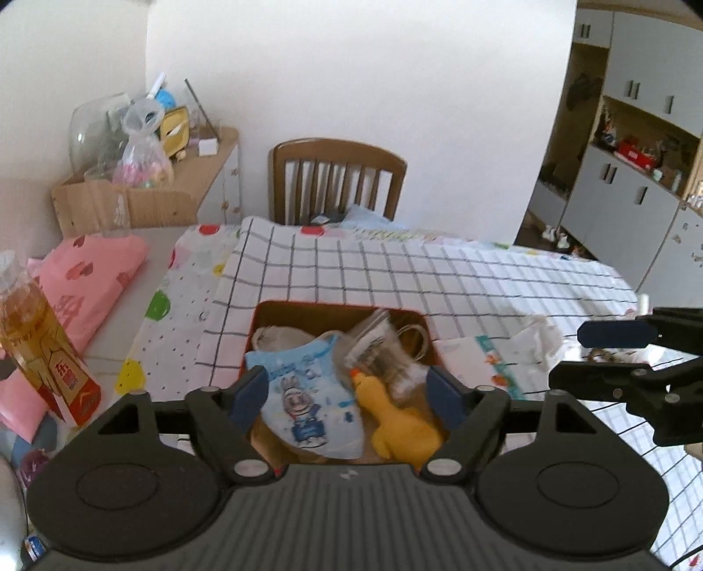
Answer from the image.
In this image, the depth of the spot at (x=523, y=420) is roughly 8.1 cm.
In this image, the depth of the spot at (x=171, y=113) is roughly 69.3 cm.
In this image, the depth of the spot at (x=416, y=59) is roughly 92.5 cm.
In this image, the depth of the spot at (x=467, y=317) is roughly 45.4 cm.
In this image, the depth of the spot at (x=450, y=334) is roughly 42.4 cm.
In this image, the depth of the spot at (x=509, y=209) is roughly 137.2 cm.
